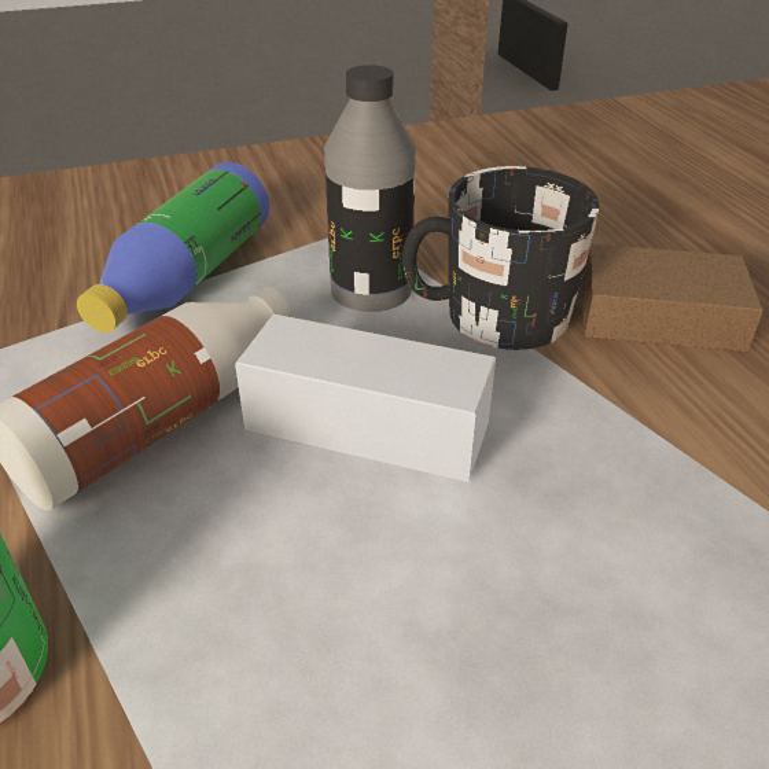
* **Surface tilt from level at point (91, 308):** 90 degrees
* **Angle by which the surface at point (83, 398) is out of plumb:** 61 degrees
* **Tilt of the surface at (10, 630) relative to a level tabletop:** 90 degrees
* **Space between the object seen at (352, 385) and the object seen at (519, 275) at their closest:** 7 centimetres
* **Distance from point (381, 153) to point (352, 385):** 17 centimetres
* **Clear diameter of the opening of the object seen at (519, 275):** 9 centimetres
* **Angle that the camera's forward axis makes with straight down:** 51 degrees
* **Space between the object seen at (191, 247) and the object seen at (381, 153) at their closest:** 8 centimetres
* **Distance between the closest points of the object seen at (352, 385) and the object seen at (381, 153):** 9 centimetres
